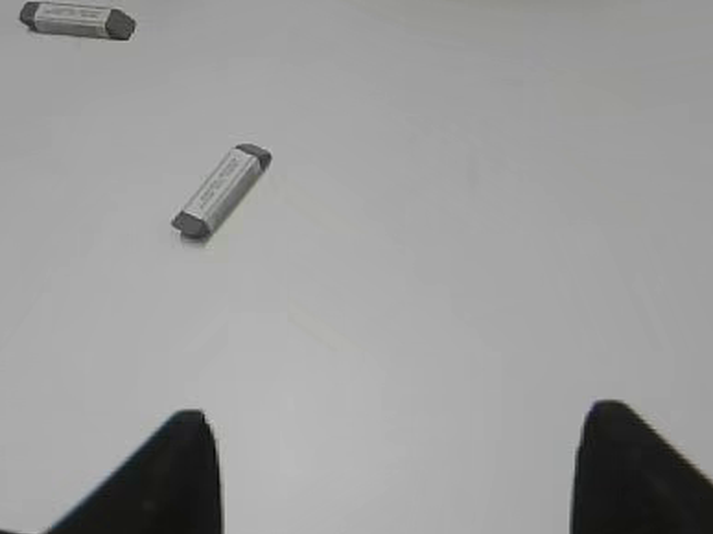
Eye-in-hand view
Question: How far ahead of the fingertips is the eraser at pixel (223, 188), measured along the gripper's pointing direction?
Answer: I'd say 13.0 inches.

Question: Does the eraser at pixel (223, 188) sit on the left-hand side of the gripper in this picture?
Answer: yes

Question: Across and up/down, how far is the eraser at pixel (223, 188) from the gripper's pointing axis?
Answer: Move 3.2 inches left and 2.6 inches down.

